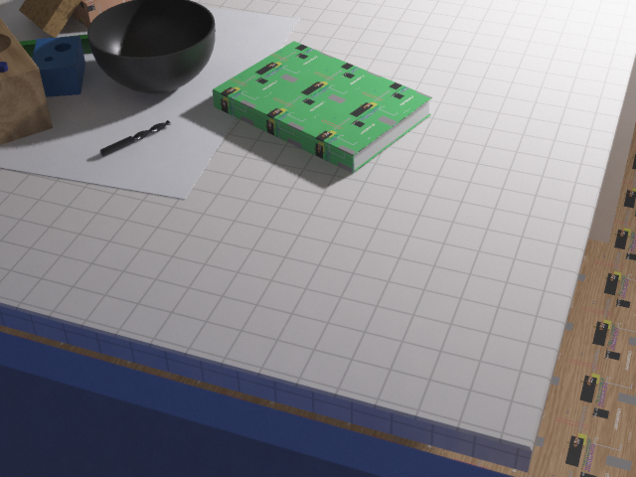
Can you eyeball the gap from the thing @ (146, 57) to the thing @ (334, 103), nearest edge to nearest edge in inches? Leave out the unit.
1.1

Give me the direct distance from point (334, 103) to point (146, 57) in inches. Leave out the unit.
9.7

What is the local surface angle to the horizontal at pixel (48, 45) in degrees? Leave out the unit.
0

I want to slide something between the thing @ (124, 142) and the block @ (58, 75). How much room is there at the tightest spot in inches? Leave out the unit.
4.5

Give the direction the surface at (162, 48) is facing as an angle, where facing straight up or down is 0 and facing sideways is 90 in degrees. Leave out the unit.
44

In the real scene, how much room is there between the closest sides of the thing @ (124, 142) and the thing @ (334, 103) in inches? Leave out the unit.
2.2

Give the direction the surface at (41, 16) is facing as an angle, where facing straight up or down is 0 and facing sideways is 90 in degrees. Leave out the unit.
41

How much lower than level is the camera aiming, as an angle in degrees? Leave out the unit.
40

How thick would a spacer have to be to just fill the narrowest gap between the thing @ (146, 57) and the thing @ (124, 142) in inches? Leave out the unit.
1.5

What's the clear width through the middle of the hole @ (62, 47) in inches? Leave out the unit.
0.7

